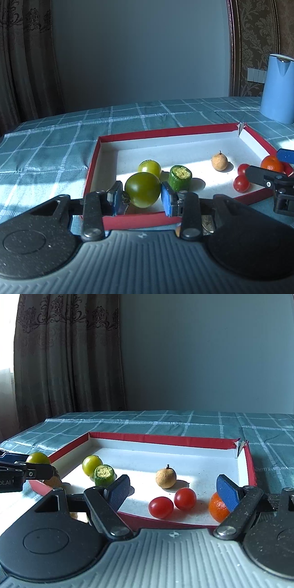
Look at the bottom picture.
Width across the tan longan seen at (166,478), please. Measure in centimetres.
About 2.9 cm.
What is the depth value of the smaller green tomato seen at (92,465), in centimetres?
About 25.6 cm.
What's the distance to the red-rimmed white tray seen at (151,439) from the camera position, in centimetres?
About 33.9 cm.
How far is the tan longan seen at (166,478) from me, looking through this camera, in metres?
About 0.236 m.
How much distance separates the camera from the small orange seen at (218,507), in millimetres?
About 172 mm.
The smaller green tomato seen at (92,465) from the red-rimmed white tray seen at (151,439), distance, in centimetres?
About 12.3 cm.
